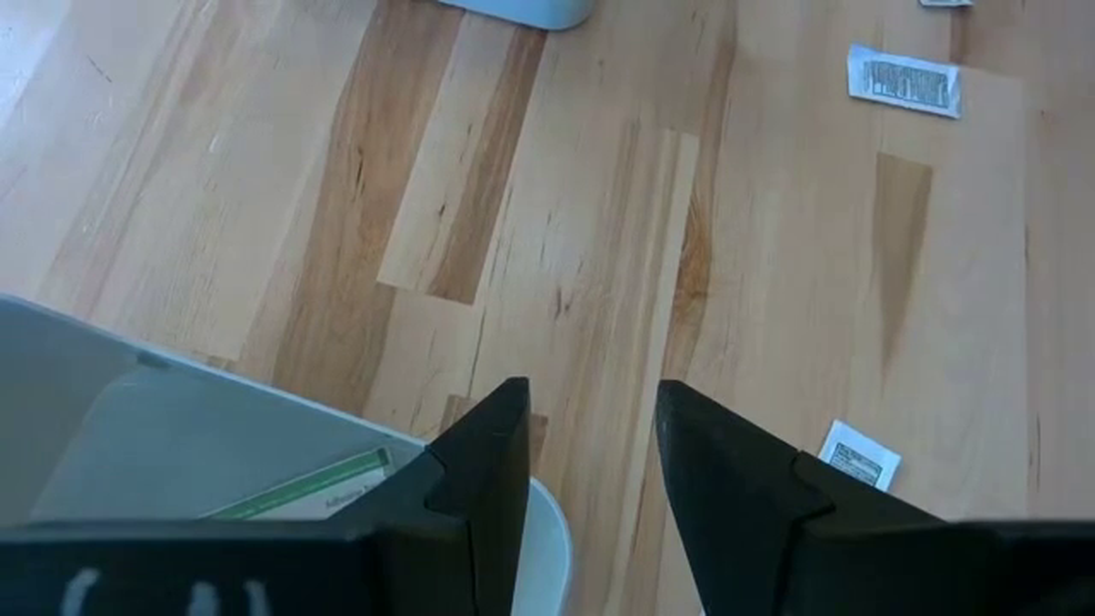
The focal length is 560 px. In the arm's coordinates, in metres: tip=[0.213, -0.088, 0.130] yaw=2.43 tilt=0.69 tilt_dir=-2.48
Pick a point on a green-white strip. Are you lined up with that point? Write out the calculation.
Green-white strip: pixel (370, 461)
Where the gripper would land, going straight down: (528, 459)
Error right in the image ≈ -0.064 m
Error up in the image ≈ -0.001 m
Image right, in the arm's axes = (cos(yaw), sin(yaw)) = (cos(2.43), sin(2.43)) = (-0.757, 0.653)
Image up, in the arm's axes = (-sin(yaw), cos(yaw)) = (-0.653, -0.757)
Move = error right × image right + error up × image up = -0.064 × (-0.757, 0.653) + (-0.001) × (-0.653, -0.757) = (0.049, -0.041) m
Goal = tip + move = (0.213, -0.088) + (0.049, -0.041) = (0.262, -0.129) m
Distance to move = √(0.049² + (-0.041)²) = 0.064 m
Lined up (within 0.02 m)? 0.064 ≥ 0.02, so no
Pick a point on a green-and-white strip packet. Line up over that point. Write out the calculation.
Green-and-white strip packet: pixel (310, 497)
Where the gripper would land, going straight down: (528, 459)
Error right in the image ≈ -0.086 m
Error up in the image ≈ -0.015 m
Image right, in the arm's axes = (cos(yaw), sin(yaw)) = (cos(2.43), sin(2.43)) = (-0.757, 0.653)
Image up, in the arm's axes = (-sin(yaw), cos(yaw)) = (-0.653, -0.757)
Move = error right × image right + error up × image up = -0.086 × (-0.757, 0.653) + (-0.015) × (-0.653, -0.757) = (0.075, -0.045) m
Goal = tip + move = (0.213, -0.088) + (0.075, -0.045) = (0.288, -0.133) m
Distance to move = √(0.075² + (-0.045)²) = 0.087 m
Lined up before the move (within 0.02 m)? 0.087 ≥ 0.02, so no
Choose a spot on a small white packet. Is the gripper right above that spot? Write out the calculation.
Small white packet: pixel (895, 79)
Where the gripper would land, going straight down: (528, 459)
Error right in the image ≈ 0.197 m
Error up in the image ≈ 0.200 m
Image right, in the arm's axes = (cos(yaw), sin(yaw)) = (cos(2.43), sin(2.43)) = (-0.757, 0.653)
Image up, in the arm's axes = (-sin(yaw), cos(yaw)) = (-0.653, -0.757)
Move = error right × image right + error up × image up = 0.197 × (-0.757, 0.653) + 0.200 × (-0.653, -0.757) = (-0.280, -0.023) m
Goal = tip + move = (0.213, -0.088) + (-0.280, -0.023) = (-0.067, -0.111) m
Distance to move = √((-0.280)² + (-0.023)²) = 0.281 m
Lined up (within 0.02 m)? 0.281 ≥ 0.02, so no
